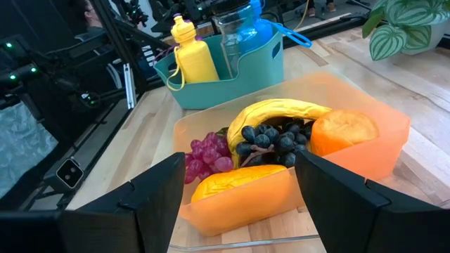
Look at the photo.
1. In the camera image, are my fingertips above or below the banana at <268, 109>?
below
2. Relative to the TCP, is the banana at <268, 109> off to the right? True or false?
true
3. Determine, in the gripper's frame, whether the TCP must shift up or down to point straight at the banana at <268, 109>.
down
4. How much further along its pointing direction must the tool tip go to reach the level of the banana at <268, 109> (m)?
0.188
